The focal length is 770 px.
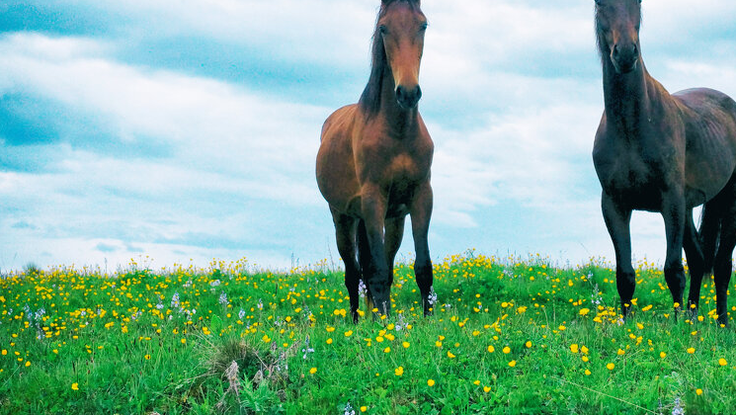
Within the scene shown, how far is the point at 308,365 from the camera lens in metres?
7.73

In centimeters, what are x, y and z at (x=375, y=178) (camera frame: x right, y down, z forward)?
(11, -36, 968)

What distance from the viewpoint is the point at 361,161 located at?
9.82 m

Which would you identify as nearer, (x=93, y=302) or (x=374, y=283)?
(x=374, y=283)

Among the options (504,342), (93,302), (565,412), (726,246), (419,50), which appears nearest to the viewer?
(565,412)

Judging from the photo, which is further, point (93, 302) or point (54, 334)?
point (93, 302)

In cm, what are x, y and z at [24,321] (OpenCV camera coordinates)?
(-547, 184, 1289)

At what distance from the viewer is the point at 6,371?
9570 millimetres

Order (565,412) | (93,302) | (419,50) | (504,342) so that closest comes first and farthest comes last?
1. (565,412)
2. (504,342)
3. (419,50)
4. (93,302)

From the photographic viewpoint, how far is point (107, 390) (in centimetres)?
807

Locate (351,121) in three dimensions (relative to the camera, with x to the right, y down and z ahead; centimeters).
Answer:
(-22, -124, 1117)

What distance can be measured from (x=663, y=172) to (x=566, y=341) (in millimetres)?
2626

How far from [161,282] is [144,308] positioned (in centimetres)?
223

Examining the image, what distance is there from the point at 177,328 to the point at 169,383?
148 inches

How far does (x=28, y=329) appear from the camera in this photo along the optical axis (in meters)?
12.1

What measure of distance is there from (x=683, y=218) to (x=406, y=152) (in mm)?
3514

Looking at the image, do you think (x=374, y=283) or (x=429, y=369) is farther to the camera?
(x=374, y=283)

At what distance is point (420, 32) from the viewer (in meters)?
9.26

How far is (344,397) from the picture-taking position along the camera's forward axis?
22.6 feet

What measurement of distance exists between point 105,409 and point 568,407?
4489 mm

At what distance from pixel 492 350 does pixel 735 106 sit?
267 inches

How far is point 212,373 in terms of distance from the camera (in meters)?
7.67

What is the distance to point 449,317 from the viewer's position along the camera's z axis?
30.5 feet
